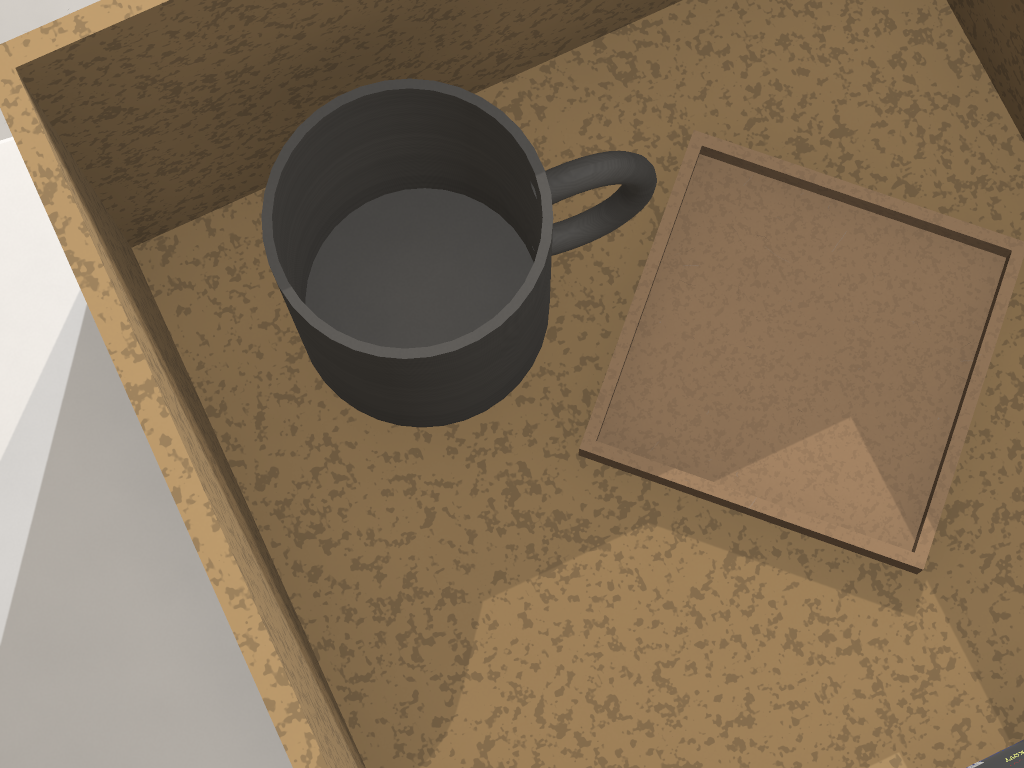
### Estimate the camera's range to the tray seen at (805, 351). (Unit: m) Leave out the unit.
0.705

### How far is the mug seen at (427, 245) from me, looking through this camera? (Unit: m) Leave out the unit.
0.712

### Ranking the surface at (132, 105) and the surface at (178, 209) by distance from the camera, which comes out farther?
surface at (178, 209)

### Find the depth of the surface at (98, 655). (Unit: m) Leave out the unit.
0.691

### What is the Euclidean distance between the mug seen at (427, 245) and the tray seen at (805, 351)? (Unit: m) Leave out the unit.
0.129

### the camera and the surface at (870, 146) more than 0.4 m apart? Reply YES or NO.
YES

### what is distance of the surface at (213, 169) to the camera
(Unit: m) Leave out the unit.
0.684

